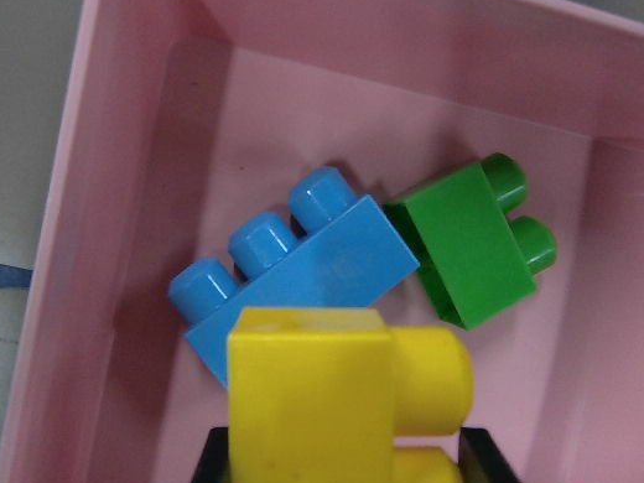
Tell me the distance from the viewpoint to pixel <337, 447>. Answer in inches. Approximately 5.1 in.
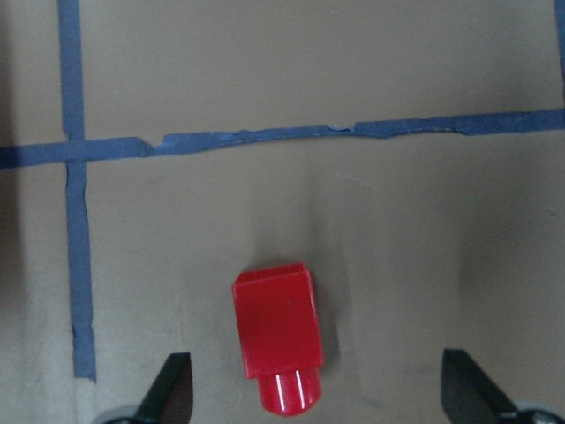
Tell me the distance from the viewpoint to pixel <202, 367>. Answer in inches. Approximately 7.5 in.
